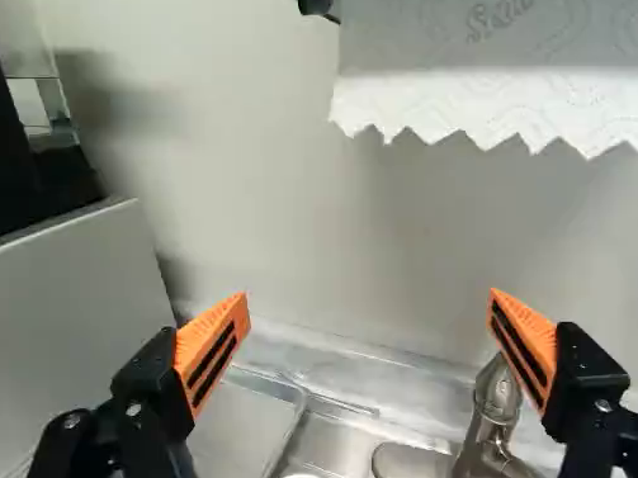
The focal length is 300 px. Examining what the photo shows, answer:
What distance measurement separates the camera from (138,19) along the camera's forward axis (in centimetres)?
41.0

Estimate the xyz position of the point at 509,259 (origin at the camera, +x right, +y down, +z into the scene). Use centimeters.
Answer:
(22.9, 2.5, 33.8)

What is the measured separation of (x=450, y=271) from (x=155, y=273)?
0.424 meters

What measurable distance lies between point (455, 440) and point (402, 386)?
0.339 ft

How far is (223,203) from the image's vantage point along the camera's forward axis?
0.482 metres

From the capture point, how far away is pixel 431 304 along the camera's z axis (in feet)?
1.342

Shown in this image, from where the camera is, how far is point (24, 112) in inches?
14.30

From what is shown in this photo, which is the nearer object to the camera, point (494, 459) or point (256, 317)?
point (494, 459)

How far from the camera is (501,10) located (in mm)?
119

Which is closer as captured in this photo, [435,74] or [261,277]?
[435,74]

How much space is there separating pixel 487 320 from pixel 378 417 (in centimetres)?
23.2

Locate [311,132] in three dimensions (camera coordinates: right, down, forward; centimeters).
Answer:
(-0.9, -13.2, 37.7)

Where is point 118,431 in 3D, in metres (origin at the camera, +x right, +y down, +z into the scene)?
(-0.064, 0.062, 0.110)

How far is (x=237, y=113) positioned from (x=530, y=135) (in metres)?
0.367

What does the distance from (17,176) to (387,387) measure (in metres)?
0.527

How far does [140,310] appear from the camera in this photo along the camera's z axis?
18.67 inches

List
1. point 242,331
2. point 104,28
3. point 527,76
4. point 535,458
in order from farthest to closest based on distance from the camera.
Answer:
1. point 104,28
2. point 535,458
3. point 242,331
4. point 527,76

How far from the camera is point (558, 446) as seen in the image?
15.12 inches

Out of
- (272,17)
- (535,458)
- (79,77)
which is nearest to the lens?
(272,17)

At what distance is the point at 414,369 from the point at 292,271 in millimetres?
235

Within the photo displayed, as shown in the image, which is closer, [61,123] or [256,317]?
[61,123]

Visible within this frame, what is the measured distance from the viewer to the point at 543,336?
0.396 ft

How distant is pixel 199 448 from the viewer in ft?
1.524
